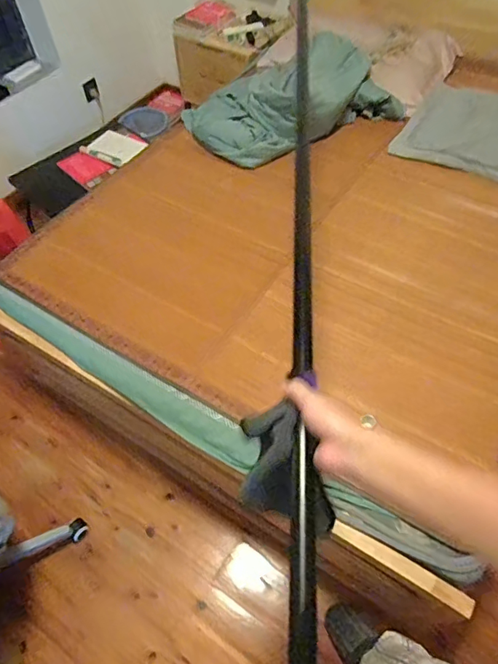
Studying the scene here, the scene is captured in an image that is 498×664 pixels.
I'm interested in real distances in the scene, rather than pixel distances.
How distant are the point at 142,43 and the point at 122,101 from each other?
284 millimetres

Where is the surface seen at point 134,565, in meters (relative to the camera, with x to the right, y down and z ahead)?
(-0.336, 0.684, 1.390)

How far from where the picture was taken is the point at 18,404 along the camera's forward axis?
5.380ft

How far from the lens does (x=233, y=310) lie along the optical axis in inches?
51.71

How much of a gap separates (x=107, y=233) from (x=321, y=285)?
0.71 m

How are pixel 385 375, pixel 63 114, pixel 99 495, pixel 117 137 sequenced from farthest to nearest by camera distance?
pixel 63 114
pixel 117 137
pixel 99 495
pixel 385 375

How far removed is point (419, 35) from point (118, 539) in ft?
7.12

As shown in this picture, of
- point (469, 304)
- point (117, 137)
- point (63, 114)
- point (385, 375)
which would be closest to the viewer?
point (385, 375)

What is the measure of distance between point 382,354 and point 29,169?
175.9cm

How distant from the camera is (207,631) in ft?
4.18

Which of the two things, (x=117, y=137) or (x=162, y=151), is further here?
(x=117, y=137)

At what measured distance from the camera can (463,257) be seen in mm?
1422

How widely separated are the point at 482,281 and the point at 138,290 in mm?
1003

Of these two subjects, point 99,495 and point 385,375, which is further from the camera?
point 99,495

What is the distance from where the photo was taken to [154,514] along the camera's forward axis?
1.46 m

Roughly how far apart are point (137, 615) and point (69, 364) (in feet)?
2.34

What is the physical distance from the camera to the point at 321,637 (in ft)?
4.11

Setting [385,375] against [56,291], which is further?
[56,291]

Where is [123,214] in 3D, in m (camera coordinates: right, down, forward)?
(-0.416, -0.389, 1.576)

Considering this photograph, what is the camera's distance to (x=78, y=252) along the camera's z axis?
1467mm

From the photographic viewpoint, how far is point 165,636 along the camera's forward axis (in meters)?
1.27

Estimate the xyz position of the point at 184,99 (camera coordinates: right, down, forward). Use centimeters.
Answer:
(-34.3, -123.2, 251.0)

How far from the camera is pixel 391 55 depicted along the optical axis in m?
1.94
